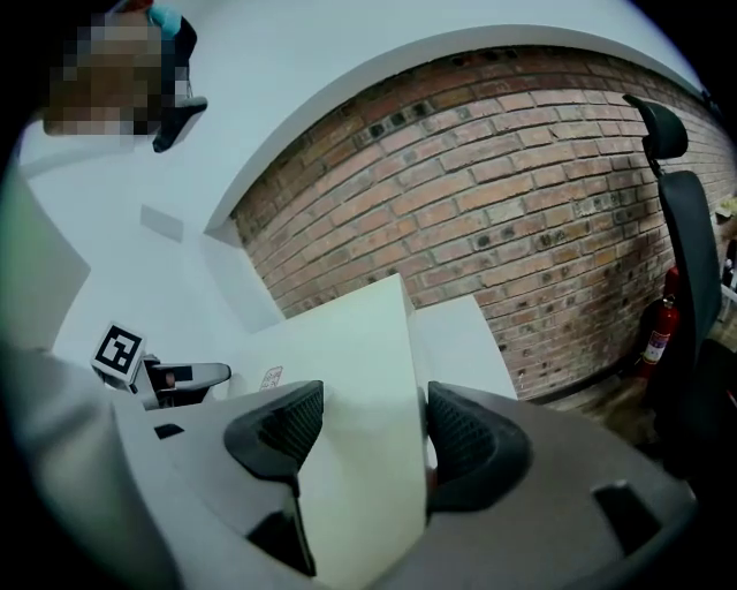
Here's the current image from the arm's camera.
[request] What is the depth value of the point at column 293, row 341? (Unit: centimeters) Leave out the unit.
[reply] 15.8
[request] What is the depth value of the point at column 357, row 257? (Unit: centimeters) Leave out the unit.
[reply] 60.9
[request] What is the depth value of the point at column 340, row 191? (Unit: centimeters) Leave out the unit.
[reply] 53.4
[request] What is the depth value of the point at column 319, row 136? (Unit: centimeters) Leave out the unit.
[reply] 47.1
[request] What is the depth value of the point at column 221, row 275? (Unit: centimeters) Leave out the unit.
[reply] 64.9
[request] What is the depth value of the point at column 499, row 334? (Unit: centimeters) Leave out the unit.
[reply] 55.0
